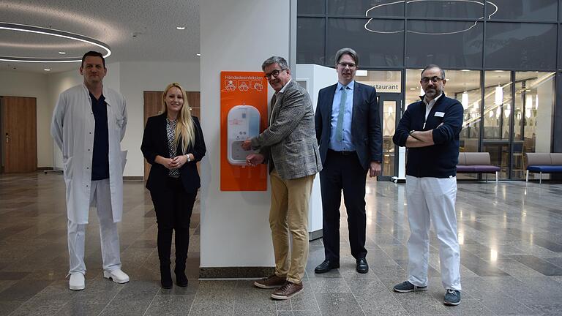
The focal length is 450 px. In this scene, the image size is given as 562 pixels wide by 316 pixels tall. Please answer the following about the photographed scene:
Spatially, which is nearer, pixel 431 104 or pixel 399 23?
pixel 431 104

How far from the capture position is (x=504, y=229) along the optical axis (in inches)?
235

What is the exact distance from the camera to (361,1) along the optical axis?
1232cm

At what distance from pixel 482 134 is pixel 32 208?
37.3 feet

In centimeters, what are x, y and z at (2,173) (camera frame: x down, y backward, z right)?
(51, -1462, -910)

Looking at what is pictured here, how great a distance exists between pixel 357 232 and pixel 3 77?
1485 cm

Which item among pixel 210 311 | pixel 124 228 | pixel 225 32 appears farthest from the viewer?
pixel 124 228

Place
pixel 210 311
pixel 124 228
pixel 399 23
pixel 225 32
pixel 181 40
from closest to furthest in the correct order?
1. pixel 210 311
2. pixel 225 32
3. pixel 124 228
4. pixel 181 40
5. pixel 399 23

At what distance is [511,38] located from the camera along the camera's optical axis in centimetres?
1257

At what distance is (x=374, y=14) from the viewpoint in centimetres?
1231

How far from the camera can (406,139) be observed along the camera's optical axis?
3320 mm

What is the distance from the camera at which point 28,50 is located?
11.3m

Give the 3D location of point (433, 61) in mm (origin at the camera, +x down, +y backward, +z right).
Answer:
(-2711, -12602, 4298)

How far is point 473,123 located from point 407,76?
2.40m

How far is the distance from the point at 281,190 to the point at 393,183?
29.7ft

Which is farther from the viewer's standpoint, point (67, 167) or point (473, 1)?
point (473, 1)

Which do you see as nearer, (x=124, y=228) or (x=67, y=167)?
(x=67, y=167)

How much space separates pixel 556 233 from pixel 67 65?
43.0 ft

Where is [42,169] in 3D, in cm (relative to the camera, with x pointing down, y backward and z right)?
(40, -1566, -837)

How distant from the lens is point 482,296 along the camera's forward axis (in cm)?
339

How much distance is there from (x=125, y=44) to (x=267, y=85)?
7.63 m

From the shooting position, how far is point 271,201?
3.70 m

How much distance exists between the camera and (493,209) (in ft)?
25.1
